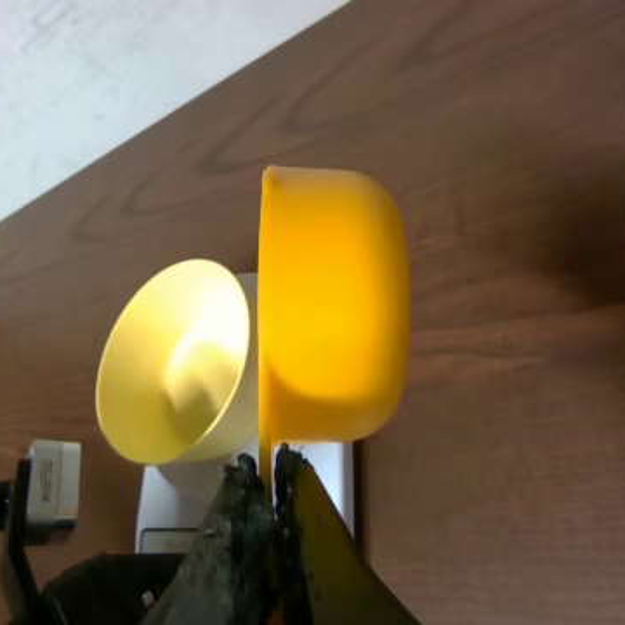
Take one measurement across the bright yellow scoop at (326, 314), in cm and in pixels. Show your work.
True size ~ 2.7 cm
Opposite edges: (259, 314), (408, 314)
Size in pixels = 408 - 259 = 149 px
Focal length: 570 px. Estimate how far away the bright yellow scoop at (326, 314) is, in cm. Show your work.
Depth = focal length * true size / size in pixels = 570 * 2.7 / 149 = 10.3 cm
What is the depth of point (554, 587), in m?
0.23
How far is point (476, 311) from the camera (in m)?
0.30
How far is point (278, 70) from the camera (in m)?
0.51
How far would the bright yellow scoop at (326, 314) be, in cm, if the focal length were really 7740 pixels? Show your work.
Depth = focal length * true size / size in pixels = 7740 * 2.7 / 149 = 140.3 cm
